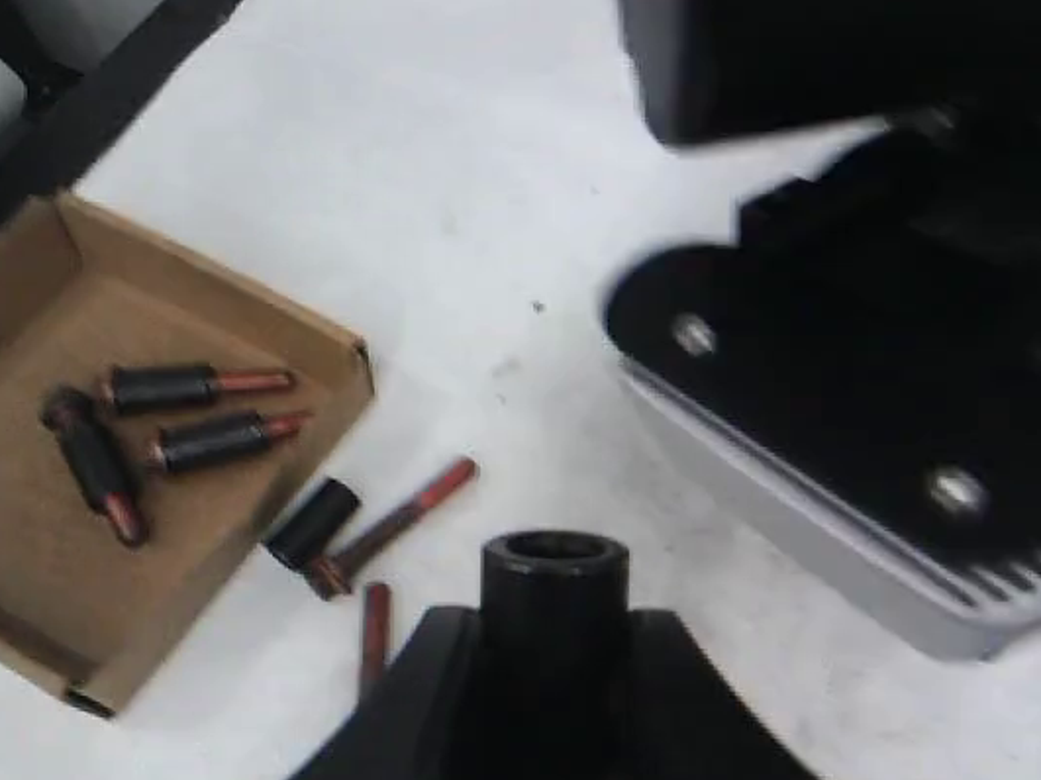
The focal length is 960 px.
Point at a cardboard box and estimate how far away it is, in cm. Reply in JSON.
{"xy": [30, 361], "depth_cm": 39.9}
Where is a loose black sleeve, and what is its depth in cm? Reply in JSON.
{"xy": [312, 522], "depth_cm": 35.0}
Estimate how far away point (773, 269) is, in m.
0.14
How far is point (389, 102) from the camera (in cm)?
46.6
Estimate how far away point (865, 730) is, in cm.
32.8
